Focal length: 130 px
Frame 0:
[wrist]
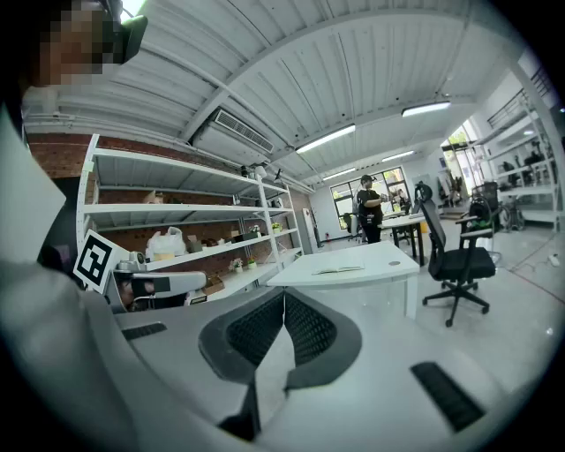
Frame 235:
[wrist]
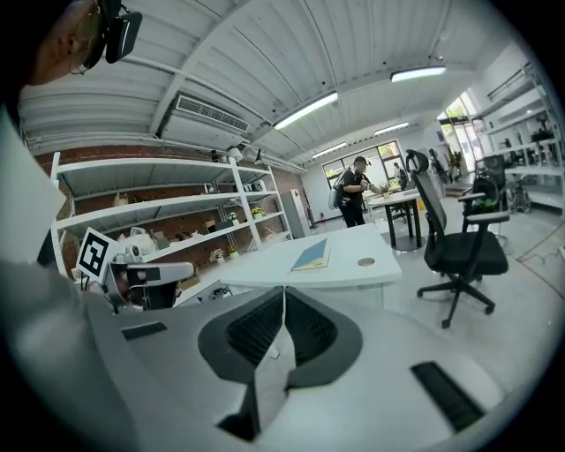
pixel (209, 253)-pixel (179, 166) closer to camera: pixel (179, 166)
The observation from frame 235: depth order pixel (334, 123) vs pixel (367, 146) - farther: pixel (367, 146)
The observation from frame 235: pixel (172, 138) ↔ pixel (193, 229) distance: 140 cm
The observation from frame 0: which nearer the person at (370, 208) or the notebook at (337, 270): the notebook
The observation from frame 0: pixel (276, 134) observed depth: 237 cm
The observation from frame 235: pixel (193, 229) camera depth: 171 cm
